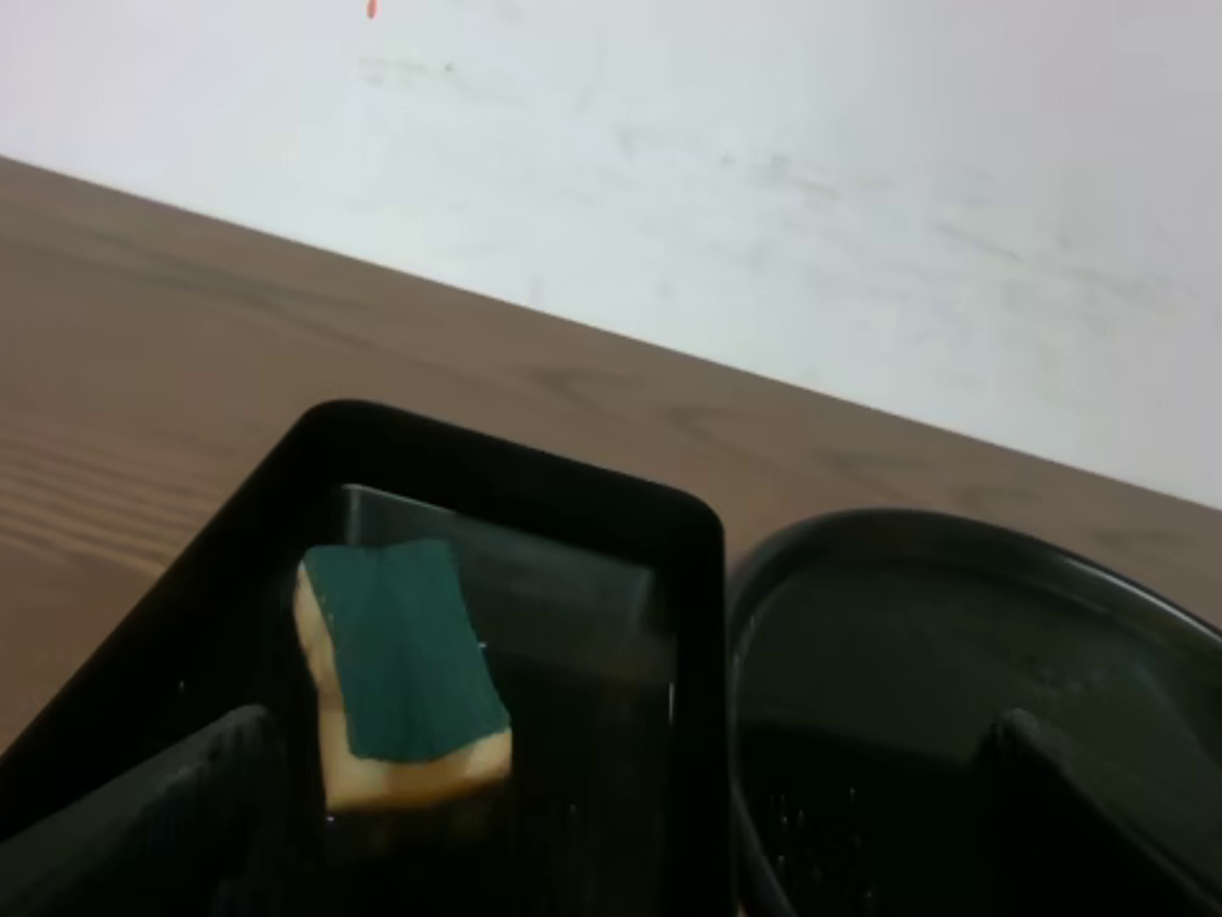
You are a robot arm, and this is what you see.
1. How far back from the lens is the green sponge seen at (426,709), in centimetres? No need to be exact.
The camera is 25 cm from the green sponge seen at (426,709).
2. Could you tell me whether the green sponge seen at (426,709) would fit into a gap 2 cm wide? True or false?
false
